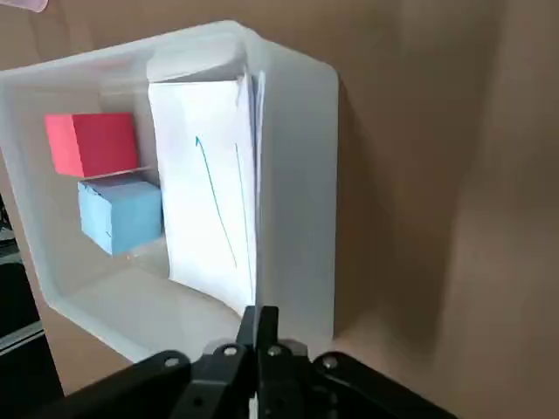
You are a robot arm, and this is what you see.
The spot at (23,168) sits 13.5 in from the camera.
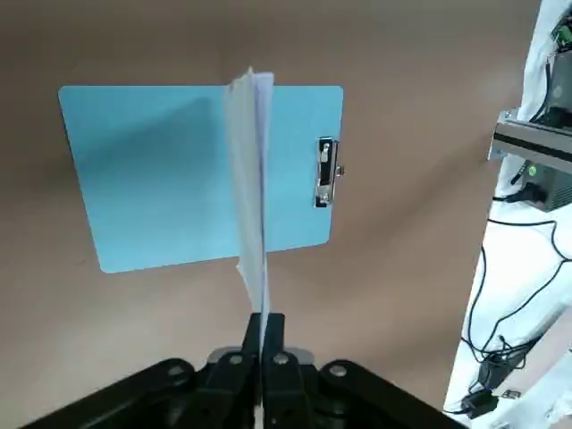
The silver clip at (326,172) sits 18.4 in from the camera.
